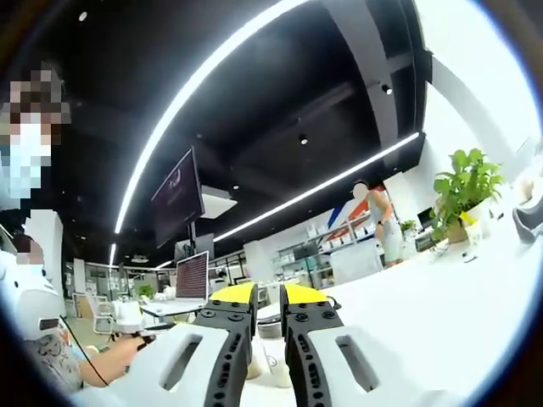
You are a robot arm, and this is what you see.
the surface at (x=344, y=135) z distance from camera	3.2 meters
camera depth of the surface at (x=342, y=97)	2.4 meters
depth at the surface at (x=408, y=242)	2.2 meters
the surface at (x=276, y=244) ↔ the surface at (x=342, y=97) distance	5.3 meters
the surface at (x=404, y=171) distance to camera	4.5 meters
